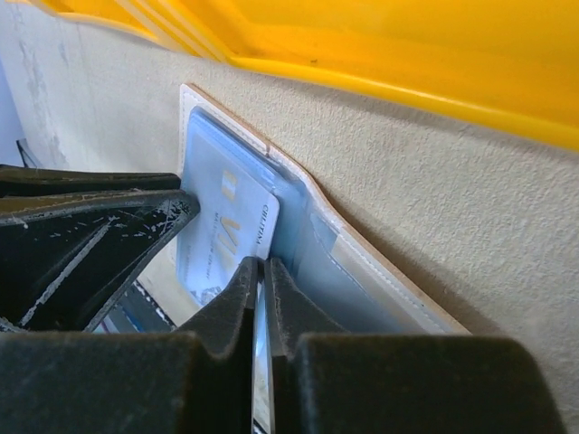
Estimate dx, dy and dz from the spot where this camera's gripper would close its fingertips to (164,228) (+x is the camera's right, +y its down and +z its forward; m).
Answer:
(-0.042, -0.013, 0.013)

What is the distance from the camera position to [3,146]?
0.596 meters

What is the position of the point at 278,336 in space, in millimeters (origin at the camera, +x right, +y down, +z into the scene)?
(-2, 23, 74)

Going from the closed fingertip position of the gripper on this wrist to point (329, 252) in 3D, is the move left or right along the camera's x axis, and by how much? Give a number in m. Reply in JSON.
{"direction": "right", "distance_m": 0.024}

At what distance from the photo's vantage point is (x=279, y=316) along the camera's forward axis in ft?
0.287

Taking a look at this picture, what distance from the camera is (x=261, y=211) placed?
0.455 ft

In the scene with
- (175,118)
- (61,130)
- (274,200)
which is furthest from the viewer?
(61,130)

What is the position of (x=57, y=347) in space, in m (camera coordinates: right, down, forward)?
(-0.020, 0.011, 0.032)

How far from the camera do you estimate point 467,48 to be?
77 millimetres

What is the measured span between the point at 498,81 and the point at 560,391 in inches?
2.69

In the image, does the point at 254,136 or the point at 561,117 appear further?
the point at 254,136

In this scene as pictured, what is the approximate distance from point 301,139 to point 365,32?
4.0cm

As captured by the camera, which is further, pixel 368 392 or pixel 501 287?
pixel 501 287

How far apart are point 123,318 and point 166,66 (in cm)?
31.3

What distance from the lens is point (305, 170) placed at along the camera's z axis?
0.417ft

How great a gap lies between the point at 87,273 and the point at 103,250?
0.039 feet

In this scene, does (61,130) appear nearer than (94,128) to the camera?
No

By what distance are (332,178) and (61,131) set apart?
35.6cm

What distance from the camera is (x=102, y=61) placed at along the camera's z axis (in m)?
0.230

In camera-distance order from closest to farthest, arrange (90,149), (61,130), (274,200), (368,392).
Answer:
(368,392) < (274,200) < (90,149) < (61,130)

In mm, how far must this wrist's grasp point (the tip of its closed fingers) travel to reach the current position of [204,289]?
54

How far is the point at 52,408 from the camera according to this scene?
0.029 meters

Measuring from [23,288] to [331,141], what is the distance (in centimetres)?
12.6

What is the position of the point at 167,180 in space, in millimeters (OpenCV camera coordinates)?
(-56, -17, 177)

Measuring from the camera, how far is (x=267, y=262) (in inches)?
5.35

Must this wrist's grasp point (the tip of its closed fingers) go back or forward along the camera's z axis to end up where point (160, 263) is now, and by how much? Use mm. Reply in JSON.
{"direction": "forward", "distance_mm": 124}

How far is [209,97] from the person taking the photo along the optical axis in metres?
0.155
